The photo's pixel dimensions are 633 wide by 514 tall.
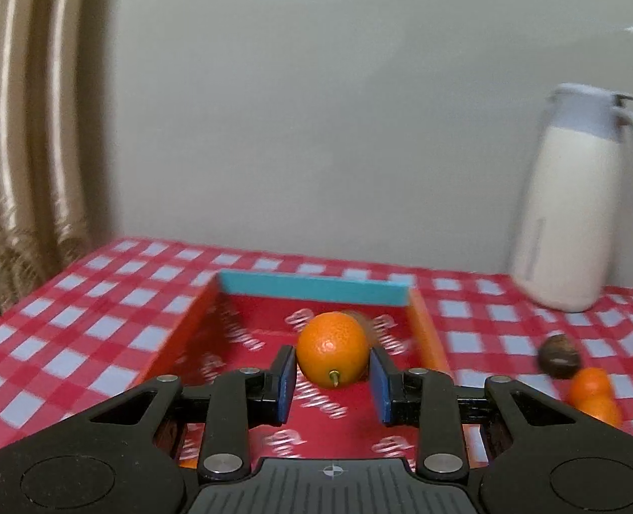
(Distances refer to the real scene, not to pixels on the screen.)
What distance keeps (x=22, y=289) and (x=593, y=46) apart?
91.5cm

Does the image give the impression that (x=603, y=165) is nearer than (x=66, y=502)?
No

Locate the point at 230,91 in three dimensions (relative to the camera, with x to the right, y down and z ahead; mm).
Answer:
(-118, -226, 468)

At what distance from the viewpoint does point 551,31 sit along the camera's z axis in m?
0.360

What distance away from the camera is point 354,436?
215mm

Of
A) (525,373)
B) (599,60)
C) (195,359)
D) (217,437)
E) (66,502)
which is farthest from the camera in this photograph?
(599,60)

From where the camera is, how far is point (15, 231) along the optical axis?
0.431 m

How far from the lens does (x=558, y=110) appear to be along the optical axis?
0.326m

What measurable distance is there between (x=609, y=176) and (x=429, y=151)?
0.750ft

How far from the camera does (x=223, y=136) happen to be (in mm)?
492

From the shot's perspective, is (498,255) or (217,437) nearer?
(217,437)

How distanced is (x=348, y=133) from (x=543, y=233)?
0.878 feet

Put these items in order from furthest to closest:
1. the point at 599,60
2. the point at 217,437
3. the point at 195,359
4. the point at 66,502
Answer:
the point at 599,60 → the point at 195,359 → the point at 217,437 → the point at 66,502

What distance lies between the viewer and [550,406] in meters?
0.074

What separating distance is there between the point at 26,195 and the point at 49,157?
0.068 m

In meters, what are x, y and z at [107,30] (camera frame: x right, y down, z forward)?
(-0.342, -0.367, 0.457)

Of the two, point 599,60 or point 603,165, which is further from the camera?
point 599,60

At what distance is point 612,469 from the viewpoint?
0.045m

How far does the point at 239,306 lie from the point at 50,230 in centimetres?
41.6

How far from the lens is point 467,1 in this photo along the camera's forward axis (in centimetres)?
37.3

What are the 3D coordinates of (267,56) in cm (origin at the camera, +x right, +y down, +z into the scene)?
(-6.7, -26.5, 44.4)

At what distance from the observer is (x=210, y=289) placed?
0.283 meters

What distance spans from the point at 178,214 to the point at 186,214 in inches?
0.54
